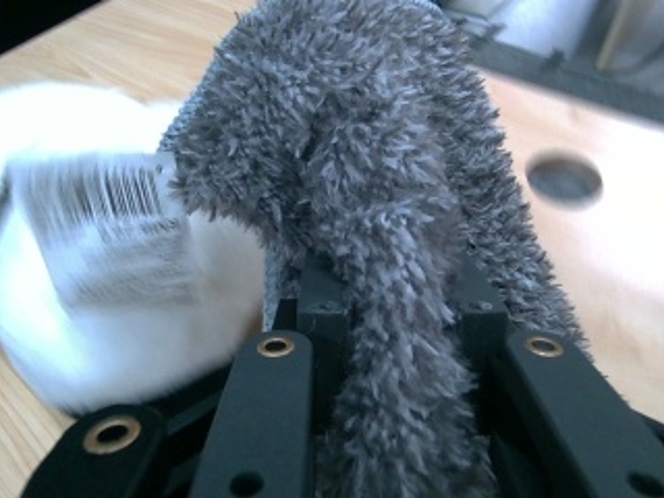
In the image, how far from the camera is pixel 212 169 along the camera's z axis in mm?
98

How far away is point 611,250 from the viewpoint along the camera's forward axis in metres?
0.269

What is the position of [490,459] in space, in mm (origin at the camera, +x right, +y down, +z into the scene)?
(27, 35, 75)

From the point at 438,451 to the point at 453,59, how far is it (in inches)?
3.74

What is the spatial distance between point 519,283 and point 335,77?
0.064 metres

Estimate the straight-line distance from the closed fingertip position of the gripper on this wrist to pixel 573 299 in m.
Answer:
0.191

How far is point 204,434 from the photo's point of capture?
0.068 m

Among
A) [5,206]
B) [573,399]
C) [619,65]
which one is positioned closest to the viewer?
[573,399]

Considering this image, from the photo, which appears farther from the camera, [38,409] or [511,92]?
[511,92]

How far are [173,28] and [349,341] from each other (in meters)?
0.513

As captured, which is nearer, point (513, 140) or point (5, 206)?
point (5, 206)

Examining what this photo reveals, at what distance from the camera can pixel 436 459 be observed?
0.235 feet

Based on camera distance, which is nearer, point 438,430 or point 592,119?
point 438,430

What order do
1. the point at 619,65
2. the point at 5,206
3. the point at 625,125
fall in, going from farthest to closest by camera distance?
the point at 619,65
the point at 625,125
the point at 5,206

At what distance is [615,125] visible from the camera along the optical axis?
1.089 feet

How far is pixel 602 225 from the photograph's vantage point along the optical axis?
28.0 cm

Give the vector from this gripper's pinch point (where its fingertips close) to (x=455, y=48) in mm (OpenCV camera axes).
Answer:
(21, -60, 7)

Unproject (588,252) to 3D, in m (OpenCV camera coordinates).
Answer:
(0.157, 0.002, 0.270)

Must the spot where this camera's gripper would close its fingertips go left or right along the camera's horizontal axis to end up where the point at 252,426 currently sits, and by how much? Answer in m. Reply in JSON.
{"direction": "left", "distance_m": 0.022}

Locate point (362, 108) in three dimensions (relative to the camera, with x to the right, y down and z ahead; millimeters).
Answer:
(6, -28, 91)

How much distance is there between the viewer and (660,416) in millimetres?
212

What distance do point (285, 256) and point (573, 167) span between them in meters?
0.290

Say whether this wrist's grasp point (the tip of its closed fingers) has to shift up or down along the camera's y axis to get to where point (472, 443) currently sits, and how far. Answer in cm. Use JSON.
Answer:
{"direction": "down", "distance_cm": 2.6}

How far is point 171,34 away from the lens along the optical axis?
0.482 metres

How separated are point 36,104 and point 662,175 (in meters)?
0.386

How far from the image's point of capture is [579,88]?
1342mm
